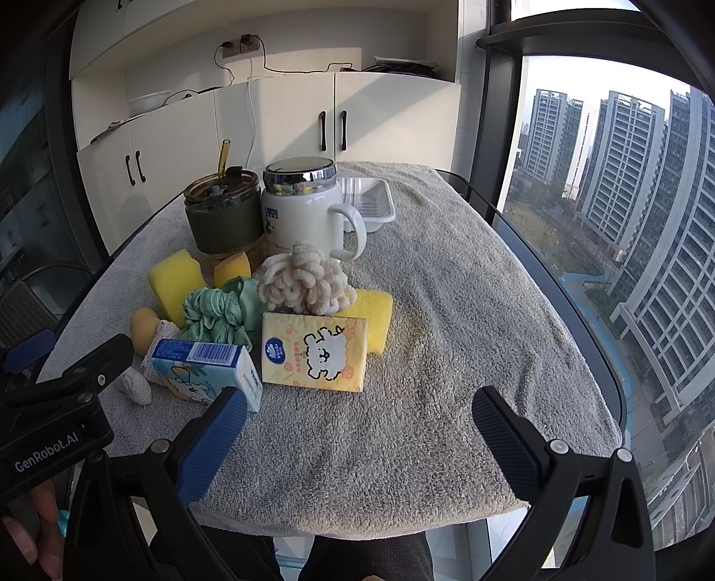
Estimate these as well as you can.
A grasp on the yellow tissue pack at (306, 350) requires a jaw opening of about 5.0cm.
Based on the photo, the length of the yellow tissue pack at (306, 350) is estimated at 7.3cm.
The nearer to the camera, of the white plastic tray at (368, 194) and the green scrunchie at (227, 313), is the green scrunchie.
